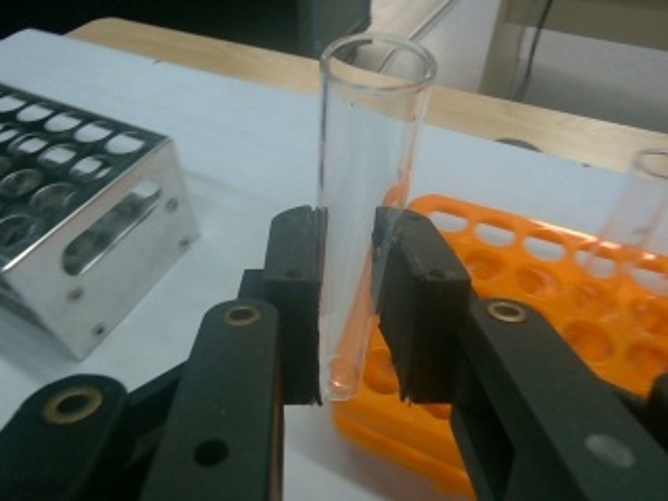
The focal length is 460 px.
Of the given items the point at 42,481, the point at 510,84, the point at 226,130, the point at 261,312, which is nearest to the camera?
the point at 42,481

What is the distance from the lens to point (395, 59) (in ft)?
0.248

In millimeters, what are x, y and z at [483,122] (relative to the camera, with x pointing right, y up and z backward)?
(130, 113, -402)

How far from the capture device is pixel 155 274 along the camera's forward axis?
25.6cm

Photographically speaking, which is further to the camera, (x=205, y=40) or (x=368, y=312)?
(x=205, y=40)

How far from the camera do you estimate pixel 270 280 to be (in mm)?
78

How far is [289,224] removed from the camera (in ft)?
0.319

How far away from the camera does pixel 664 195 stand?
14.8cm

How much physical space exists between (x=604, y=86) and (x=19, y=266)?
6.446ft

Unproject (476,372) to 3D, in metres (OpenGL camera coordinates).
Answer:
(0.022, -0.019, -0.072)

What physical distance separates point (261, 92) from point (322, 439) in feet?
1.011

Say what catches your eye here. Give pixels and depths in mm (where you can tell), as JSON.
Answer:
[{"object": "clear glass test tube", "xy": [368, 188]}, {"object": "orange rack", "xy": [550, 293], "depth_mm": 195}]

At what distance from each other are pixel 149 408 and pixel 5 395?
0.203 metres

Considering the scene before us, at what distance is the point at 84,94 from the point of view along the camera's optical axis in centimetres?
40.7

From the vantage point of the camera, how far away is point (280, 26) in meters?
1.444

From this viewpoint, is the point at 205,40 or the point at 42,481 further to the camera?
the point at 205,40

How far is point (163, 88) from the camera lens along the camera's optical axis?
412mm

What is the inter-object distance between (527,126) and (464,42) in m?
1.873
